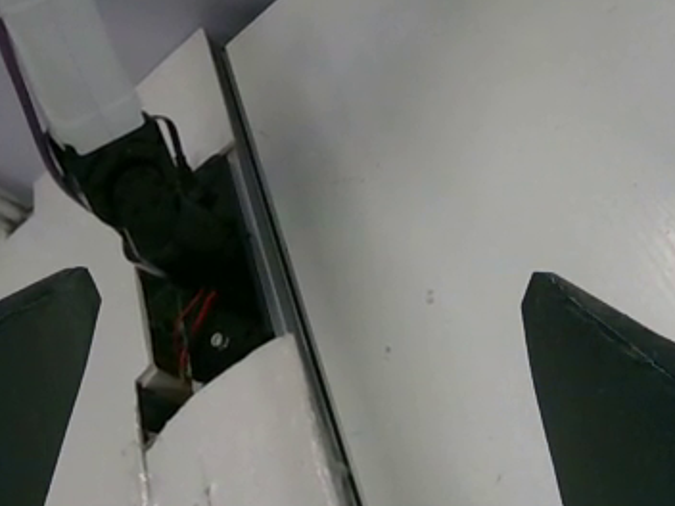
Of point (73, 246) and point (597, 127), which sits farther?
point (73, 246)

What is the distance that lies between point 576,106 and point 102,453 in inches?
16.52

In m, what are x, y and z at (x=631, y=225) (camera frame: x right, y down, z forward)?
(0.153, -0.015, 0.391)

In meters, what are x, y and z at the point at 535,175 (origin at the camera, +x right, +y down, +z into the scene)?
(0.117, -0.046, 0.441)

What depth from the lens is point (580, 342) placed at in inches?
4.63

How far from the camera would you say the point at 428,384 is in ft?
1.399

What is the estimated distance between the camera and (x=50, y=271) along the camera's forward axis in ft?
2.430

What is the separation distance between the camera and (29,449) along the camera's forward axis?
0.401 ft

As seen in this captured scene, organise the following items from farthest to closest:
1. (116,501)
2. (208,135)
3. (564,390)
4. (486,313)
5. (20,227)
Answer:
(20,227)
(208,135)
(116,501)
(486,313)
(564,390)

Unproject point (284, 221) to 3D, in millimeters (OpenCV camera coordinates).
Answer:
(-39, -24, 561)

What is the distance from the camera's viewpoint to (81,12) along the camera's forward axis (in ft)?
1.416

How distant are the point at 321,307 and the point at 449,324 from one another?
0.332 feet

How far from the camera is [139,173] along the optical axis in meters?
0.483

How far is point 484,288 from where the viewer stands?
0.430 meters

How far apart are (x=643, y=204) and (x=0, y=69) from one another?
2.013ft

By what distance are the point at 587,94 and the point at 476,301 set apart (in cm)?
14.1

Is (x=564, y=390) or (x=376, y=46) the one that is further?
(x=376, y=46)

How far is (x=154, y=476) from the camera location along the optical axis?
1.732 feet

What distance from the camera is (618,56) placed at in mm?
440

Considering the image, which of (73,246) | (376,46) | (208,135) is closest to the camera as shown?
(376,46)

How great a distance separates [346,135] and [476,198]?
13.9cm

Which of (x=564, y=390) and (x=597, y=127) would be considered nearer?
(x=564, y=390)

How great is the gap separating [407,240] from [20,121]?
0.492 metres
